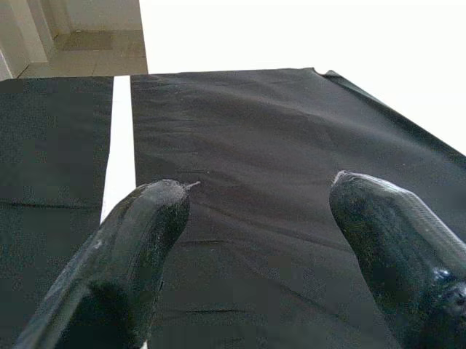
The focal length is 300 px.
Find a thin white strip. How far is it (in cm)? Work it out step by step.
Position in the image: (119, 145)
Endpoints: (109, 148), (134, 151)
Size in pixels = sqrt((134 - 109)^2 + (151 - 148)^2) = 25 px
Physical size: about 2.7 cm
Depth = focal length * physical size / size in pixels = 300 * 2.7 / 25 = 32.4 cm
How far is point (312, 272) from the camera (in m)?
0.213
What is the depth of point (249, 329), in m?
0.183
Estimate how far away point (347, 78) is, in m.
0.520
